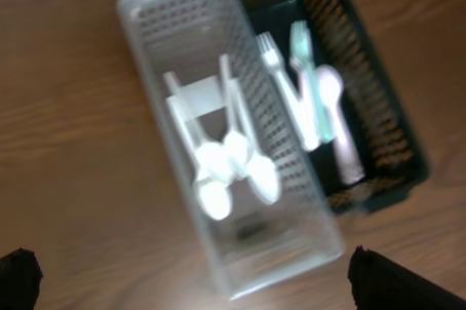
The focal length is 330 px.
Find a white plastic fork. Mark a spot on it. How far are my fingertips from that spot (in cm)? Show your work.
Where the fingertips would meet: at (187, 268), depth ≈ 9.5 cm
White plastic fork: at (304, 123), depth ≈ 42.4 cm
Forward = object depth - fingertip depth = 42.4 - 9.5 = 32.9 cm
Right of the fingertips ≈ 14.5 cm
Down from the fingertips ≈ -6.8 cm
Distance = sqrt(forward^2 + right^2 + down^2) = sqrt(32.9^2 + 14.5^2 + (-6.8)^2) = 36.6 cm
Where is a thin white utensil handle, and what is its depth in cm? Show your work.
Pixel: (351, 170)
Edge pixels: (330, 108), (355, 182)
Apparent size = sqrt((355 - 330)^2 + (182 - 108)^2) = 78 px
Real size ≈ 9.9 cm
Depth = focal length * real size / apparent size = 330 * 9.9 / 78 = 41.9 cm
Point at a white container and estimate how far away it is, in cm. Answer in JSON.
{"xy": [274, 240], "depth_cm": 40.9}
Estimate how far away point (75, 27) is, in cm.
45.4
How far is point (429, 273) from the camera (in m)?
0.405
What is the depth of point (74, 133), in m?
0.430
